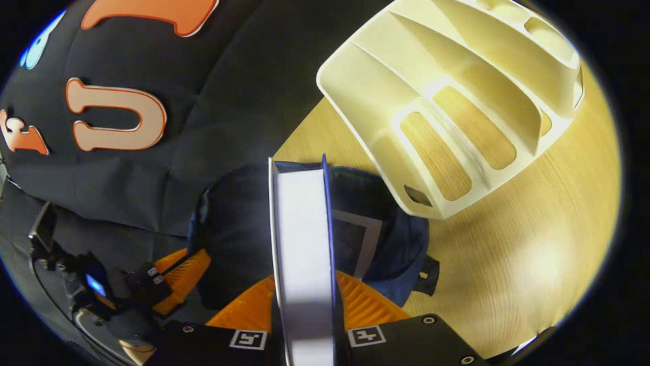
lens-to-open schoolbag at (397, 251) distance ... 27.7 cm
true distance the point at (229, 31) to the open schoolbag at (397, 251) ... 49.3 cm
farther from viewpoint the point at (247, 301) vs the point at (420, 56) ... The point at (420, 56)
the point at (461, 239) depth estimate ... 25.4 cm
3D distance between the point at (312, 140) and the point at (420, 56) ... 35.8 cm
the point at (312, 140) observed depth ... 54.4 cm
